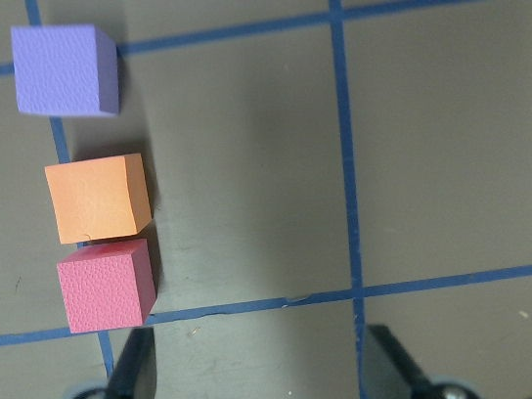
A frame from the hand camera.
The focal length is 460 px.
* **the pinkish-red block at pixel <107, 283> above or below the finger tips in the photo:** Above
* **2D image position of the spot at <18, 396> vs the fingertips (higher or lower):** Lower
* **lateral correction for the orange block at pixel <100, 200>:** Left
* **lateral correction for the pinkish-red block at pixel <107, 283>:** Left
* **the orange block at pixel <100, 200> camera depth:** 35 centimeters
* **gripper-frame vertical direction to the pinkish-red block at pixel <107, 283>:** Down
